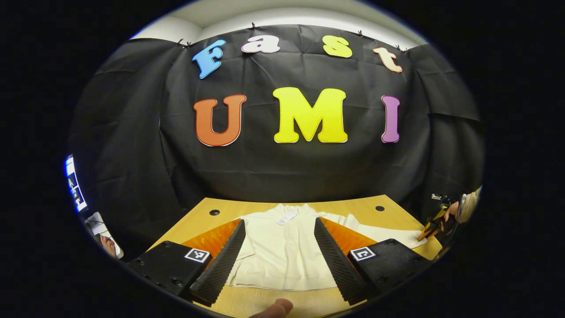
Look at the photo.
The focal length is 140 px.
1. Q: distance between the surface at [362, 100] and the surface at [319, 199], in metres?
Around 0.636 m.
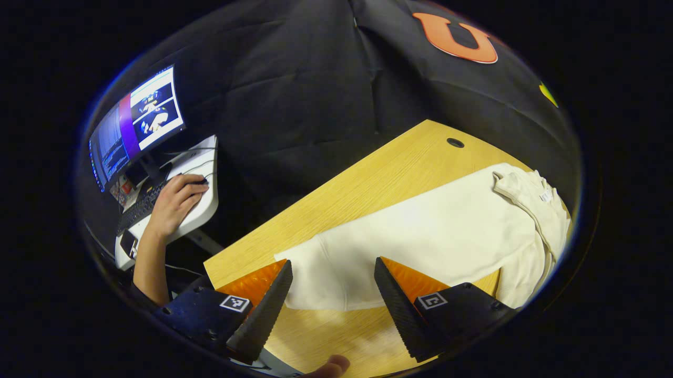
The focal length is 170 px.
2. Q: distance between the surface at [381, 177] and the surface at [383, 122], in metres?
Around 0.526 m.
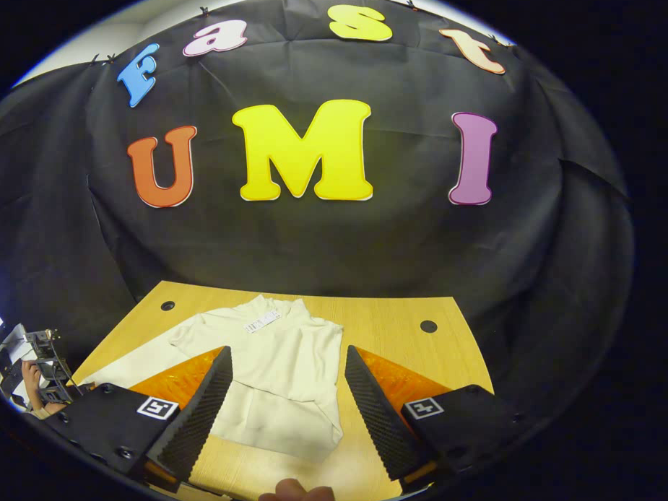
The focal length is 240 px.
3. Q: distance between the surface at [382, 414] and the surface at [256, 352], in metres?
Around 0.549 m.
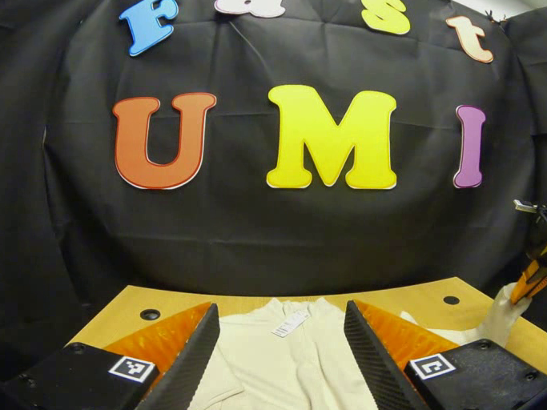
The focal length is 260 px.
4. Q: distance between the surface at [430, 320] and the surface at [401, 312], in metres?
Around 0.085 m.
